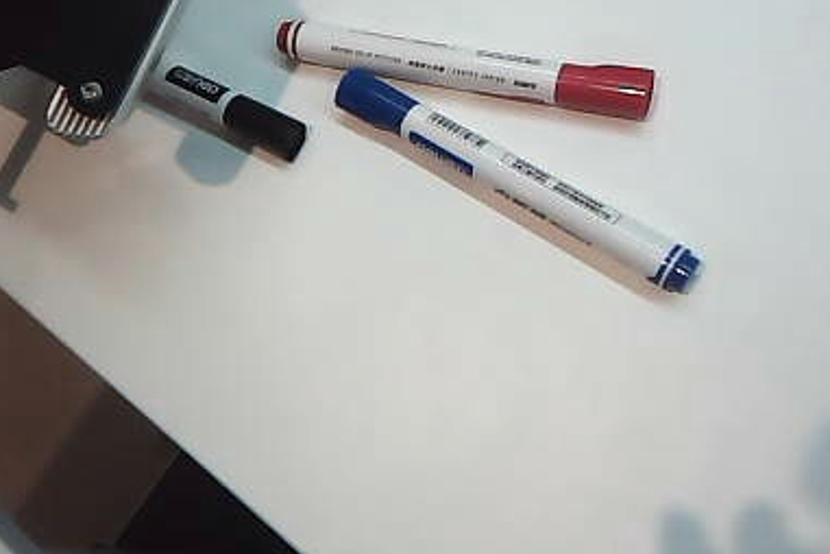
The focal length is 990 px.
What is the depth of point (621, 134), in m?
0.35
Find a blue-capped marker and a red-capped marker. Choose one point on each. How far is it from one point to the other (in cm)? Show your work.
Blue-capped marker: at (364, 97), depth ≈ 37.2 cm
Red-capped marker: at (593, 88), depth ≈ 34.1 cm
Gap in the image plane ≈ 7.7 cm
Depth gap = 37.2 - 34.1 = 3.1 cm
Straight-line distance = √(gap in the image plane² + depth gap²) = √(7.7² + 3.1²) = 8.3 cm
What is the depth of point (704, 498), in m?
0.31
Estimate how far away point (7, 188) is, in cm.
43.5
